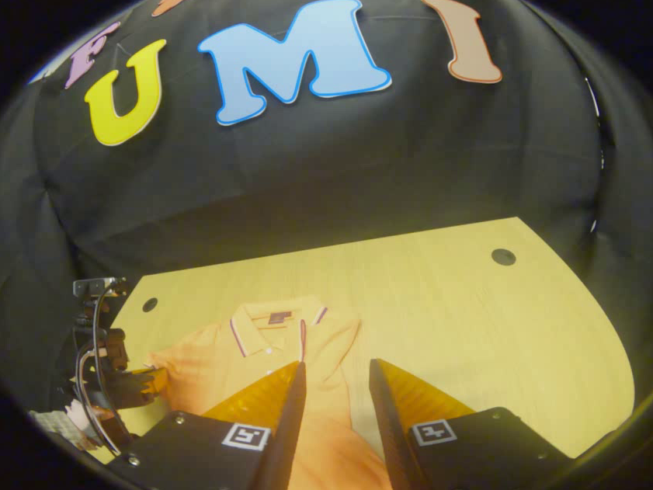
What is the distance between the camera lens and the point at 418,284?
16.73 inches

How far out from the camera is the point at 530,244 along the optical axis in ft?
1.407

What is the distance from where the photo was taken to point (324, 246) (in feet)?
1.968

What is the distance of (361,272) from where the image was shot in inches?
19.26

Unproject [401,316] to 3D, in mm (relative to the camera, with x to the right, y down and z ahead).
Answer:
(120, 130, 372)

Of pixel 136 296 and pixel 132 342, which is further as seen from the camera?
pixel 136 296

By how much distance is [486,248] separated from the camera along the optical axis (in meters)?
0.461

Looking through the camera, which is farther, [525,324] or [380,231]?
[380,231]

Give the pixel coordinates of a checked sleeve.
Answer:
(61,425)

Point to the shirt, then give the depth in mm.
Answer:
[272, 352], 348 mm

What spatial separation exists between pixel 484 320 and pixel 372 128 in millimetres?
440

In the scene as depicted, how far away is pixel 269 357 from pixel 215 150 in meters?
0.473

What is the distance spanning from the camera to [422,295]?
1.309 ft

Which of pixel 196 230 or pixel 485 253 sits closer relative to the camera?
pixel 485 253

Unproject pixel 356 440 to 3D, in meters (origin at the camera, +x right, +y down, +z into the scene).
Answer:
(0.032, 0.256, 0.202)

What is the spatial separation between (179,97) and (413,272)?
0.670 metres

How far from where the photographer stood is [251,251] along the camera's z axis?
0.612 metres

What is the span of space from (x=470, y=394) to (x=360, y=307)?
0.243 meters

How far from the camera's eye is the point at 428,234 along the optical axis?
554 millimetres
